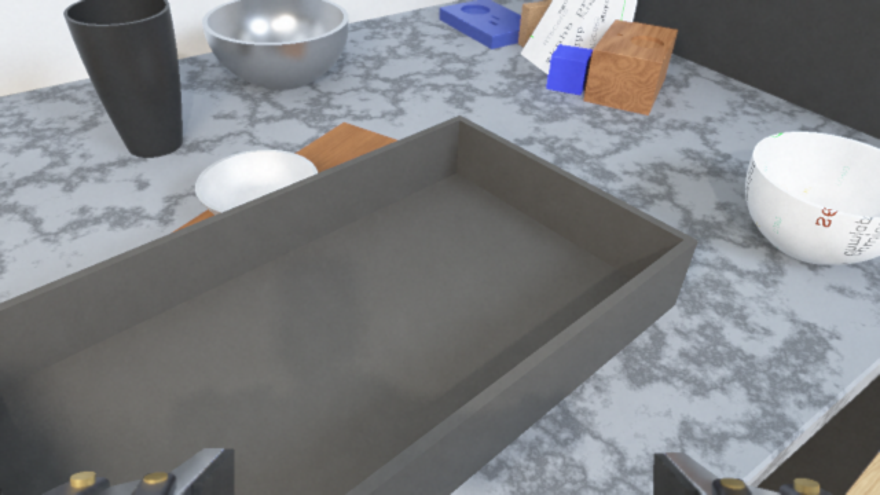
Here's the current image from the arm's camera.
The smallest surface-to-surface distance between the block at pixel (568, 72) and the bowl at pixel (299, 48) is 19.7 centimeters.
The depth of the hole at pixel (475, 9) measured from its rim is 0.5 centimeters.
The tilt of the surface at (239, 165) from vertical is 27°.
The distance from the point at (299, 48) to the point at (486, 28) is 25.3 centimeters.
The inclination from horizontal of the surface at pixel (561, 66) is 89°.
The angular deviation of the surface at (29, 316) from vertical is 0°.
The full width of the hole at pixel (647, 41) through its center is 3.2 centimeters.
